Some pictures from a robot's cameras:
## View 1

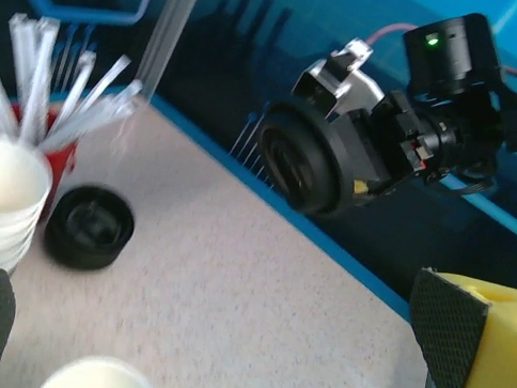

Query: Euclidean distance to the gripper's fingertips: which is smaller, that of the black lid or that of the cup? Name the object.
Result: the cup
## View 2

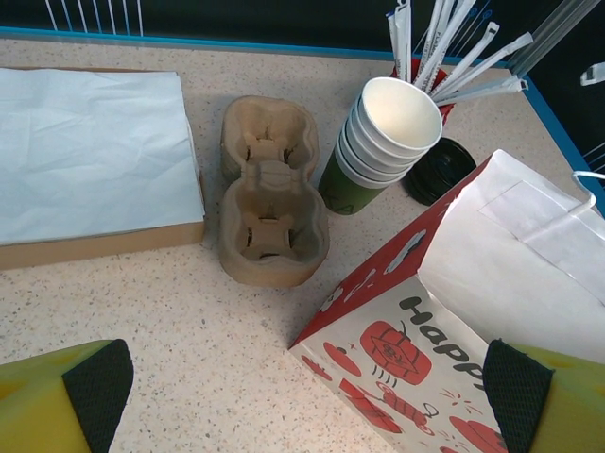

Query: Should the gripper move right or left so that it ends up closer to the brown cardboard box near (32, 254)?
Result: left
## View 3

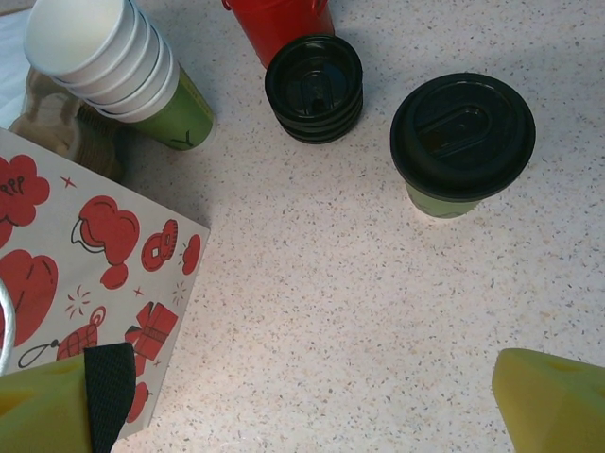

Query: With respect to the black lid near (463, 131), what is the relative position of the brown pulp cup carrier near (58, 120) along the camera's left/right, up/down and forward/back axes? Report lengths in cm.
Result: left by 34.9 centimeters, up by 4.9 centimeters, forward by 13.9 centimeters
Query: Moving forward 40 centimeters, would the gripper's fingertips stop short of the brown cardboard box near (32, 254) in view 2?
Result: no
